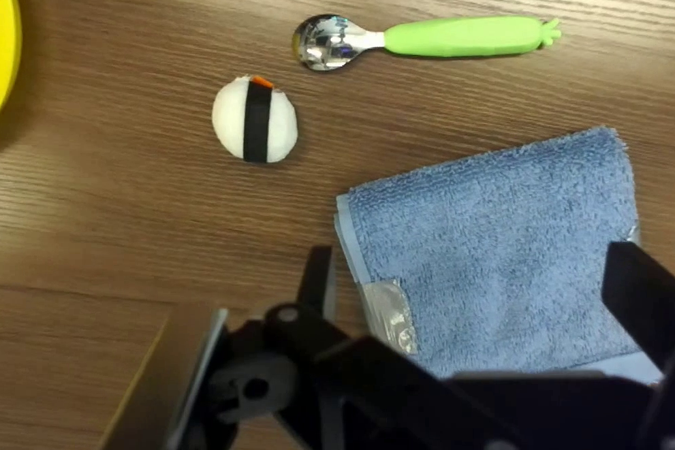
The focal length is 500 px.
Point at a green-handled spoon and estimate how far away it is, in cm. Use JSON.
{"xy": [329, 42], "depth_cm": 29.2}
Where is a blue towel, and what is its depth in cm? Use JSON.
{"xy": [486, 227], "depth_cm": 30.1}
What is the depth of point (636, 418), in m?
0.085
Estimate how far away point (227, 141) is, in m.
0.274
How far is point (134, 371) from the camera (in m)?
0.345
